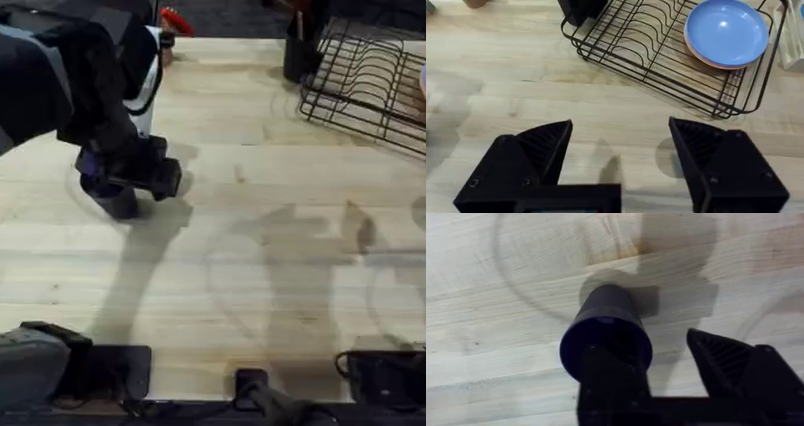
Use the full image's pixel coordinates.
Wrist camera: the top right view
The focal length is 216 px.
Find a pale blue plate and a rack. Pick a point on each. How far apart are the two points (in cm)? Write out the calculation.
Pale blue plate: pixel (727, 31), depth ≈ 49.9 cm
Rack: pixel (662, 53), depth ≈ 51.7 cm
Gap in the image plane ≈ 15.5 cm
Depth gap = 51.7 - 49.9 = 1.8 cm
Distance = √(gap in the image plane² + depth gap²) = √(15.5² + 1.8²) = 15.6 cm
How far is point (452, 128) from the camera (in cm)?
45.7
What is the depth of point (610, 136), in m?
0.45
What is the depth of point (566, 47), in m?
0.53
